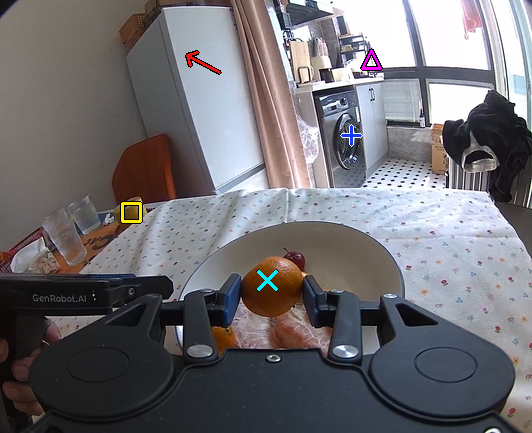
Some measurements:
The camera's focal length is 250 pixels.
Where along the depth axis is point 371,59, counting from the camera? ~78.9 inches.
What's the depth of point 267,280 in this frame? ~4.8 inches.
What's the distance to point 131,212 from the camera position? ~19.7 inches.
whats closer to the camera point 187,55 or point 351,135 Point 187,55.
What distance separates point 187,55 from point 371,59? ~81.2 inches.
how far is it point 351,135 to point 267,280 ~73.1 inches.
